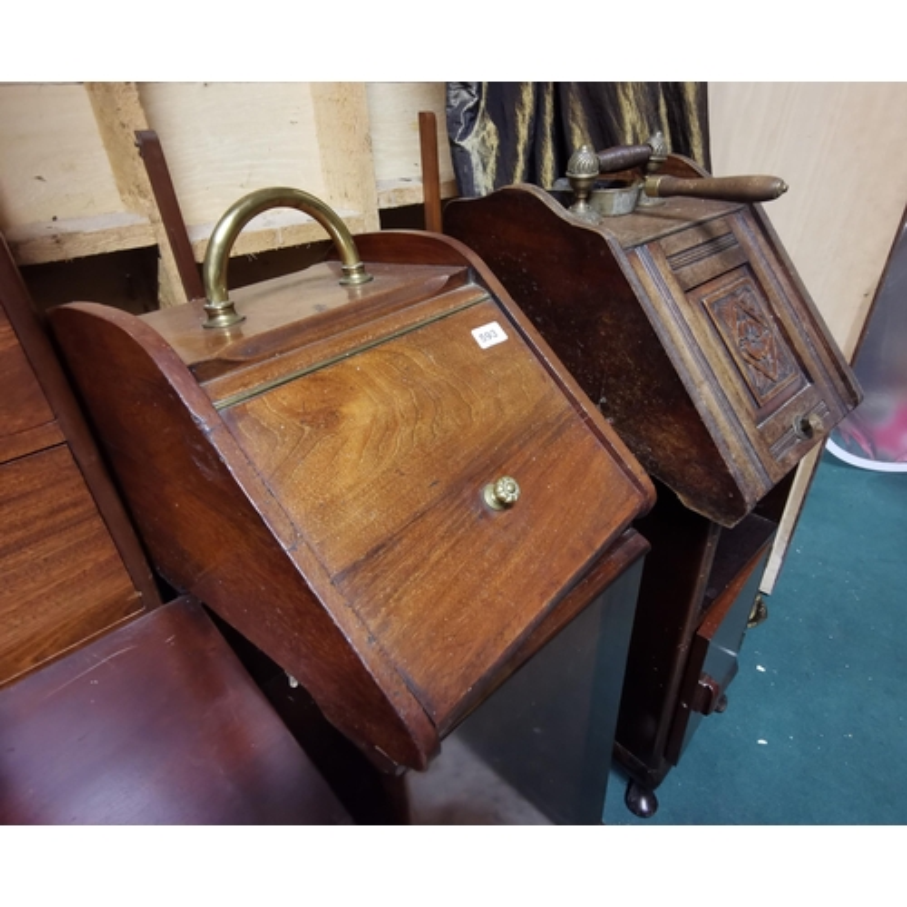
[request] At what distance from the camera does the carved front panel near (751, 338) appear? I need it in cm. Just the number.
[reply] 95.8
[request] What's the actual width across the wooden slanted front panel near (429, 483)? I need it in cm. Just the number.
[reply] 29.9
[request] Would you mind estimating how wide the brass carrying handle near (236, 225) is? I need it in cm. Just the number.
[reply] 14.3
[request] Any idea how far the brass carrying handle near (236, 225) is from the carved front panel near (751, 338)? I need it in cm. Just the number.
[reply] 64.8
